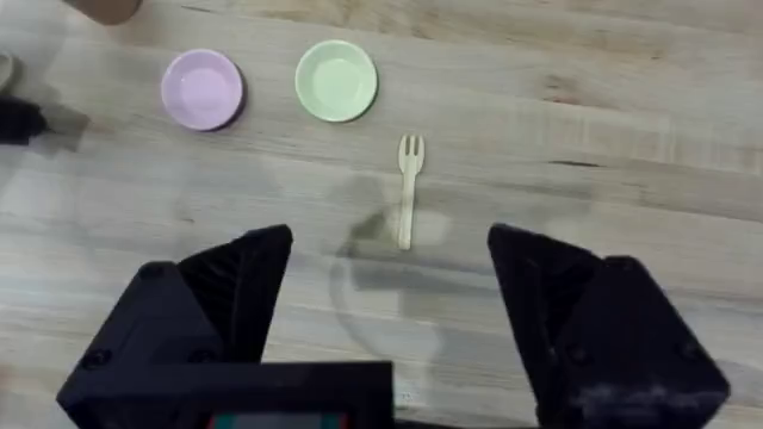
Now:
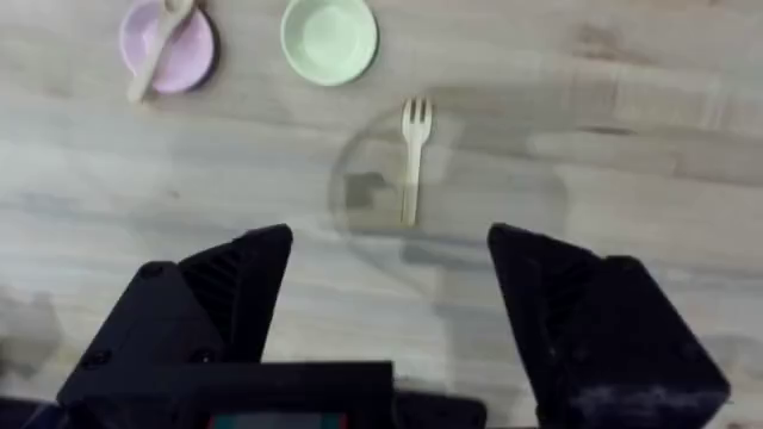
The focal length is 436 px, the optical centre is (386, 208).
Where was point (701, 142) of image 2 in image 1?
[661, 174]
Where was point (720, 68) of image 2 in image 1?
[668, 112]
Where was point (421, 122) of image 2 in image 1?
[415, 154]
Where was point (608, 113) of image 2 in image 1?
[577, 149]
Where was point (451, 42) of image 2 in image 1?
[439, 89]
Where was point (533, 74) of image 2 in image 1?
[510, 116]
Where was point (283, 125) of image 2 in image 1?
[293, 158]
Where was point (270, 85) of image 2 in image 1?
[283, 124]
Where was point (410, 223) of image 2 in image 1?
[406, 247]
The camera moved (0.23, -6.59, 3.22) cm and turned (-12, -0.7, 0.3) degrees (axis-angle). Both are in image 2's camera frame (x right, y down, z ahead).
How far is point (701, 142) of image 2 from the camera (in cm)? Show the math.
Match in image 1: (661, 174)
Lens distortion: small
Without the rotation = (661, 174) rotated by (12, 0.7, -0.3) degrees = (679, 77)
Disparity in y = 77 - 142 = -65 px
Pixels from centre = 77 - 208 = -131 px
Depth = (focal length × move down - pixels from centre × move ahead) / disparity = (436 × (-6.59) - (-131) × 3.22) / (-65) = (-2873.24 - (-421.82)) / (-65) = -2451.42 / (-65) = 37.7 cm
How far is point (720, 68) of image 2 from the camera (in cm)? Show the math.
Match in image 1: (668, 112)
Lens distortion: small
Without the rotation = (668, 112) rotated by (12, 0.7, -0.3) degrees = (696, 7)
Disparity in y = 7 - 68 = -61 px
Pixels from centre = 7 - 208 = -201 px
Depth = (focal length × move down - pixels from centre × move ahead) / disparity = (436 × (-6.59) - (-201) × 3.22) / (-61) = (-2873.24 - (-647.22)) / (-61) = -2226.02 / (-61) = 36.5 cm
